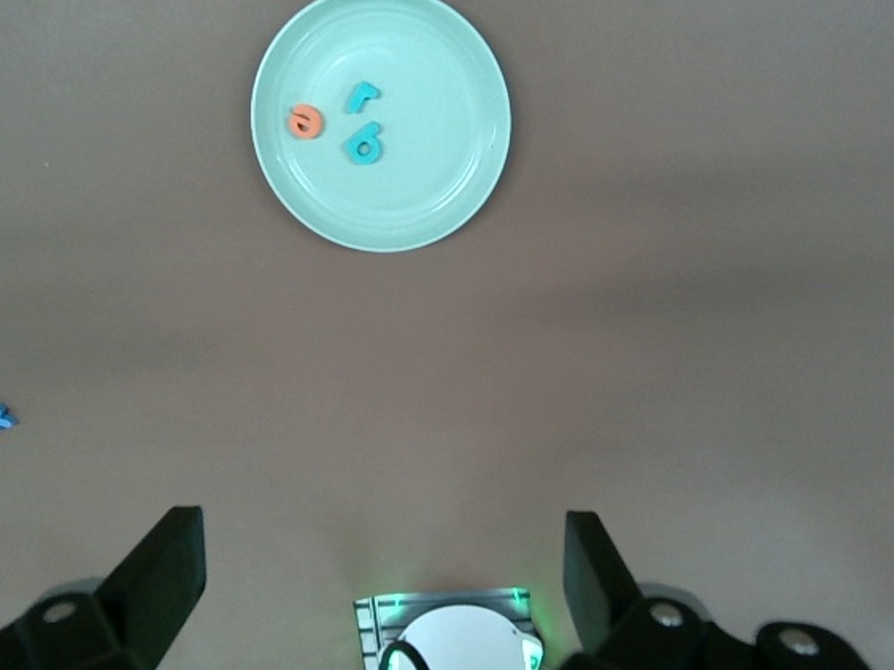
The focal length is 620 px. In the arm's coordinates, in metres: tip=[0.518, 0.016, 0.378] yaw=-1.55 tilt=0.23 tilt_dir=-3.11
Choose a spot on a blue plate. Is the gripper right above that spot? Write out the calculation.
Blue plate: pixel (439, 111)
Where the gripper would land: (412, 220)
Offset right in the image ≈ 0.023 m
Offset up in the image ≈ 0.087 m
Image right, in the arm's axes = (cos(yaw), sin(yaw)) = (cos(-1.55), sin(-1.55)) = (0.021, -1.000)
Image up, in the arm's axes = (-sin(yaw), cos(yaw)) = (1.000, 0.021)
Move = offset right × image right + offset up × image up = 0.023 × (0.021, -1.000) + 0.087 × (1.000, 0.021) = (0.087, -0.021) m
New position = tip + move = (0.518, 0.016) + (0.087, -0.021) = (0.605, -0.005) m
Length of the move = √(0.087² + (-0.021)²) = 0.089 m
Lined up (within 0.02 m)? 0.089 ≥ 0.02, so no
